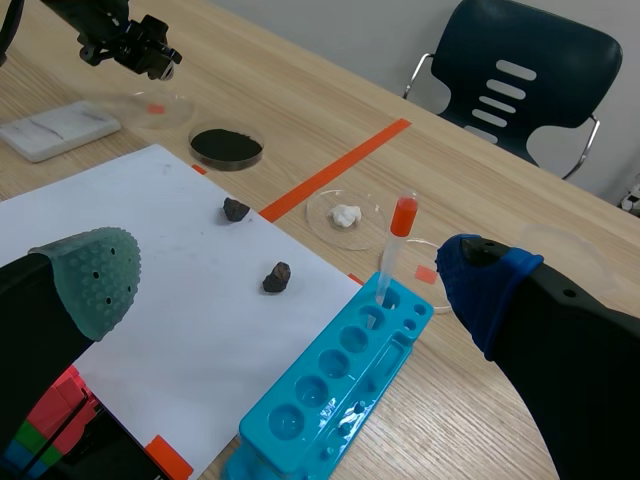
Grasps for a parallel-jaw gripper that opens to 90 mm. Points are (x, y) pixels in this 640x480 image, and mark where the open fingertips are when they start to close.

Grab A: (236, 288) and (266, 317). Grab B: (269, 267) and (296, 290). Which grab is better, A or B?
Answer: B

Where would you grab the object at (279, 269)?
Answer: [[263, 269], [293, 295]]

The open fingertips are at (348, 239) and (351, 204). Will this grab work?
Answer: Yes

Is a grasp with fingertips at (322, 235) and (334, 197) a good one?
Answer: No

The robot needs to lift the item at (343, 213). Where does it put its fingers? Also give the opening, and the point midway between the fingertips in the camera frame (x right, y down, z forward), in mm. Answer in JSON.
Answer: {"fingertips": [[337, 239], [346, 201]], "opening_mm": 63, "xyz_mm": [17, -20, 428]}

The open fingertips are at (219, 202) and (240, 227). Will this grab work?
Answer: Yes

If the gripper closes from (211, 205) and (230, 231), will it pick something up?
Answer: No

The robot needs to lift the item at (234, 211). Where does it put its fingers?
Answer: [[226, 232], [240, 196]]

